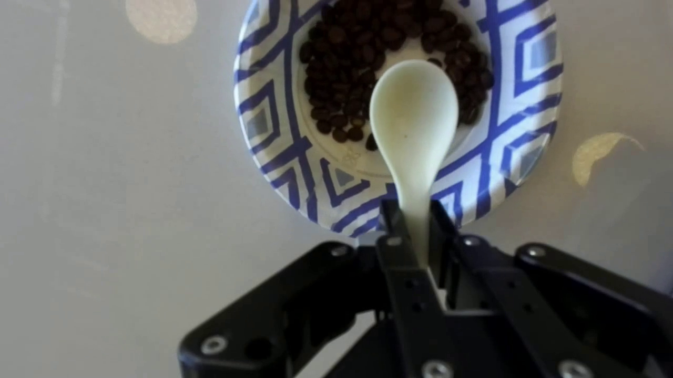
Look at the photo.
Estimate the extra distance from the camera to the spot at (48, 246) compared with the spot at (225, 130). (Unit: m) Return JSON.
Answer:
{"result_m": 0.035}
So how far is the spot at (48, 246) from the spot at (225, 130), in m? Return JSON.
Answer:
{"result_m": 0.154}
Depth to the spot at (605, 51), please. (Unit: m) Return JSON.
Answer:
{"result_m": 0.197}
Tell me the distance between the camera and the spot at (446, 93). (Unit: m) Return JSON.
Answer:
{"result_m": 0.159}
How far do you reckon the spot at (38, 335) is from the spot at (605, 51), in m? Return JSON.
Answer:
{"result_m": 0.410}
